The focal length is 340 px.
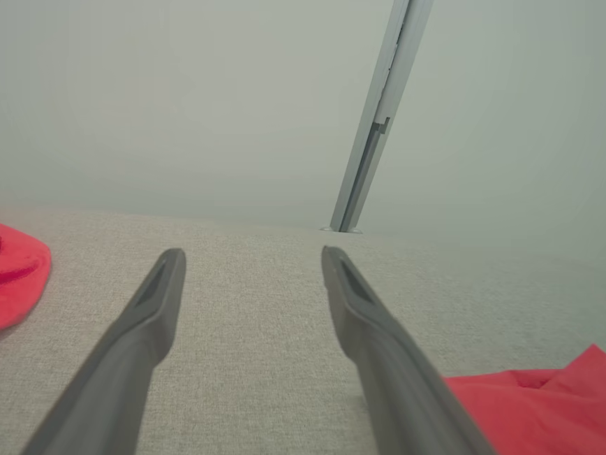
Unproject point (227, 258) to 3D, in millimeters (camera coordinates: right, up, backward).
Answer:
(-79, -33, -353)

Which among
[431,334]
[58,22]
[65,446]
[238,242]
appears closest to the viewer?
[65,446]

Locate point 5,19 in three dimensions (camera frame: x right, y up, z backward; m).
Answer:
(-0.475, 0.337, -0.481)

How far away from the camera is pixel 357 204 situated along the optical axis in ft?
2.653

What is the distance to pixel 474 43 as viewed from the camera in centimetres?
70.0

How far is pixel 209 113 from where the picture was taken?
24.93 inches

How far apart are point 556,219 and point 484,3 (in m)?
0.585

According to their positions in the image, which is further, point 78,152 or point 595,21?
point 595,21

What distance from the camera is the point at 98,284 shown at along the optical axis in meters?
0.272

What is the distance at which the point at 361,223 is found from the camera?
0.841 meters

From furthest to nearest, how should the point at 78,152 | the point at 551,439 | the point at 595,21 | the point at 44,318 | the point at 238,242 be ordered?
the point at 595,21, the point at 78,152, the point at 238,242, the point at 44,318, the point at 551,439

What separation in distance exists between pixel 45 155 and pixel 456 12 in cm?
81.3

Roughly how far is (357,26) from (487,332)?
0.550 m

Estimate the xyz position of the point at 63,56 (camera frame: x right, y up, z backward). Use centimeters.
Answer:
(-40.3, 29.0, -52.9)

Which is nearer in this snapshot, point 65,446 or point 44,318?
point 65,446

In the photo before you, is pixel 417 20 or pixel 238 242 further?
pixel 417 20

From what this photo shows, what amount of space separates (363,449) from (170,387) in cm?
12.3

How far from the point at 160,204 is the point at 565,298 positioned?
2.217ft

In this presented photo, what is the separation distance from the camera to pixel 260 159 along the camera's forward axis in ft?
2.289

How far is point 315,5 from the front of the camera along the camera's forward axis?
1.965ft

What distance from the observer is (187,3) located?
546 millimetres

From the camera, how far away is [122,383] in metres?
0.061

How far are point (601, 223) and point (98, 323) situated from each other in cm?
122.8
